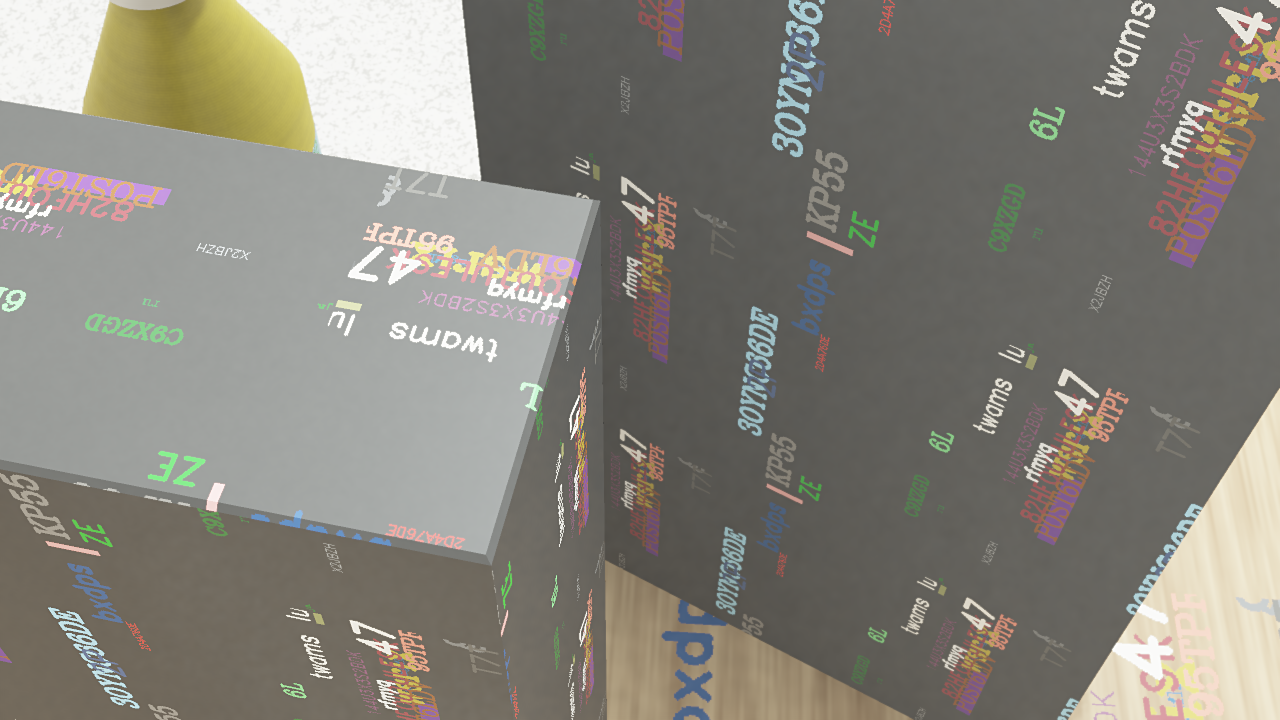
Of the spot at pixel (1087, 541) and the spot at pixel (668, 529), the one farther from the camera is the spot at pixel (668, 529).
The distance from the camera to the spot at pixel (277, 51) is 423 mm.
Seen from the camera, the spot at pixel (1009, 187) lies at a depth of 280 mm.
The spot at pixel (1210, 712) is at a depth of 466 mm.
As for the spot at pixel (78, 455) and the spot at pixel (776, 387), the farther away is the spot at pixel (776, 387).
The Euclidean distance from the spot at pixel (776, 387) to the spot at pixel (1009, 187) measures 102 mm.
